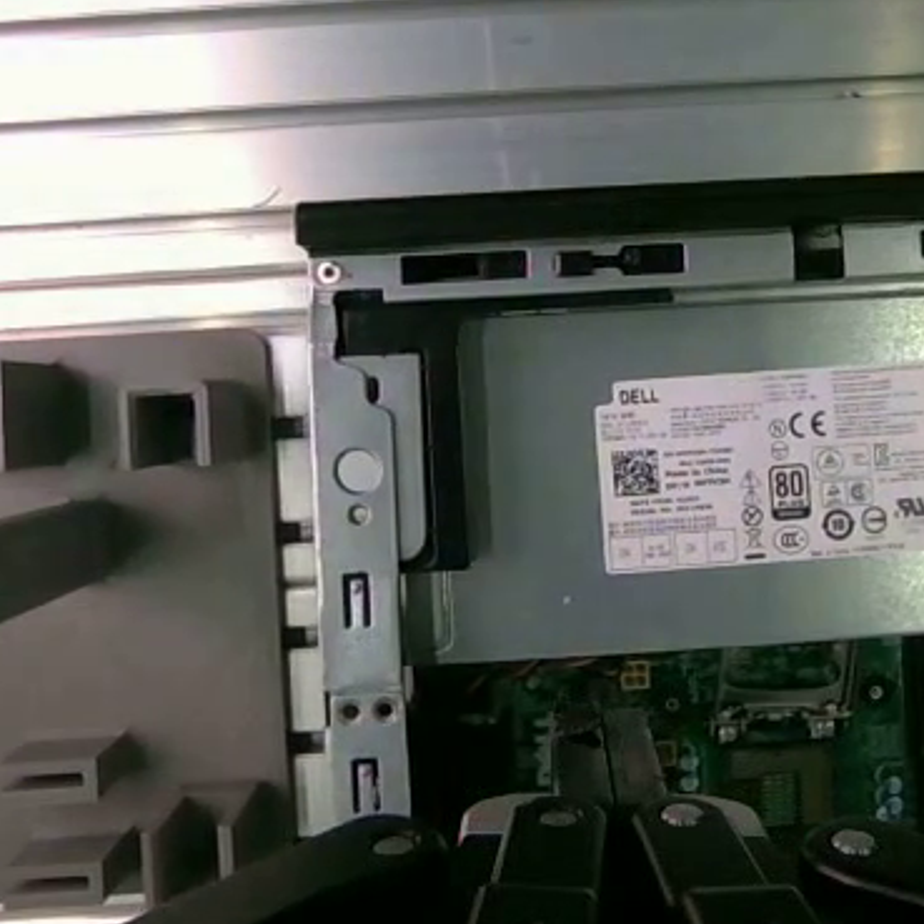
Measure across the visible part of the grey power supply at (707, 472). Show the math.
True size ≈ 7.8 cm
Edges: (697, 293), (718, 643)
Size in pixels = √((718 − 697)² + (643 − 293)²) = 351 px
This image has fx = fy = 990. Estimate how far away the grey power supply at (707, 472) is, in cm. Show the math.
Depth = focal length × true size / size in pixels = 990 × 7.8 / 351 = 22.0 cm
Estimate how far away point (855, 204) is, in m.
0.212
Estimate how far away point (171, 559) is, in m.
0.370
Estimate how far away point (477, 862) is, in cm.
10.4
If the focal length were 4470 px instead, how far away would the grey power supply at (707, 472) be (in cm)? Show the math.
Depth = focal length × true size / size in pixels = 4470 × 7.8 / 351 = 99.3 cm
